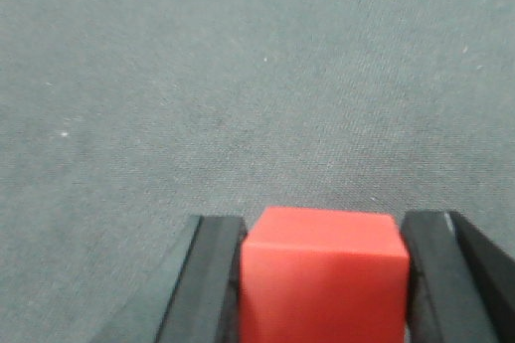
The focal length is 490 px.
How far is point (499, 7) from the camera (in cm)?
36.9
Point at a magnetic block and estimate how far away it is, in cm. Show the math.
Position in the image: (325, 272)
Endpoints: (241, 287), (406, 289)
Size in pixels = sqrt((406 - 241)^2 + (289 - 287)^2) = 165 px
Real size ≈ 3.2 cm
Depth = focal length * real size / size in pixels = 490 * 3.2 / 165 = 9.5 cm
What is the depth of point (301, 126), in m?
0.325
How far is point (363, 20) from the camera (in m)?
0.368
